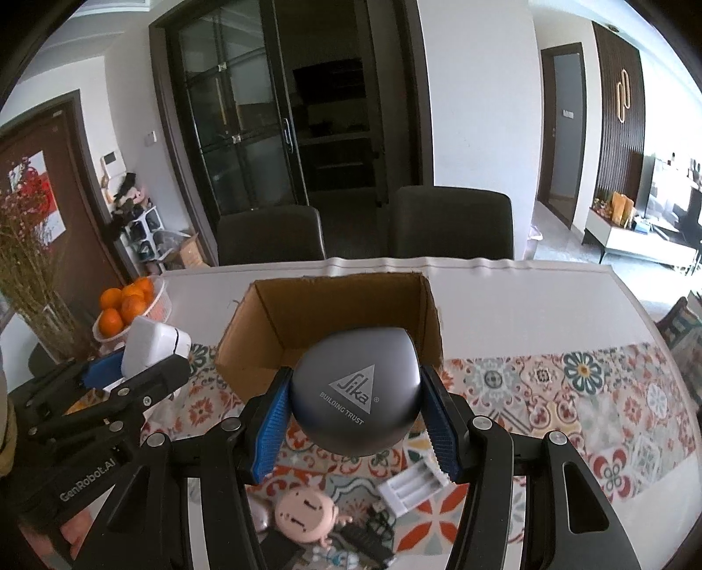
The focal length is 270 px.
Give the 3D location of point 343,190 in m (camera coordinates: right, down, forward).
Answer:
(-0.148, -1.412, 3.220)

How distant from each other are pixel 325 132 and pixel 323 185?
0.704 m

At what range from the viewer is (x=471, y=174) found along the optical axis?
1176 mm

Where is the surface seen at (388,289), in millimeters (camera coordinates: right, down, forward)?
(42, -15, 333)

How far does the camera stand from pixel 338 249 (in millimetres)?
2139

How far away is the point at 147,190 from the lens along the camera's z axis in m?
1.407

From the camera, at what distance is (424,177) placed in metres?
1.229

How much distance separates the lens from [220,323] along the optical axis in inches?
20.95

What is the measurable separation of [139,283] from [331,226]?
6.775ft

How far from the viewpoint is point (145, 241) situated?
1458 mm

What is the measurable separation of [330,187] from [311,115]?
1015 millimetres

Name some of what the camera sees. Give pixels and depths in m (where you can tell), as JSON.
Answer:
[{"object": "dark grey rounded case", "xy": [356, 390], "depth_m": 0.095}, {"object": "box", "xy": [263, 325], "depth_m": 0.368}, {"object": "patterned runner", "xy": [592, 395]}, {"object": "white battery holder", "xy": [415, 485], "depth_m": 0.256}]

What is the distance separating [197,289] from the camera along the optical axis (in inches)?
25.69

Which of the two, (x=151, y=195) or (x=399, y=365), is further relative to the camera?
(x=151, y=195)

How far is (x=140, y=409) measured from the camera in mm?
89

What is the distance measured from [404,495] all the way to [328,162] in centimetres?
338.3

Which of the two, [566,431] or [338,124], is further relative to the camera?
[338,124]

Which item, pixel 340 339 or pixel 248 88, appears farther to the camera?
pixel 248 88
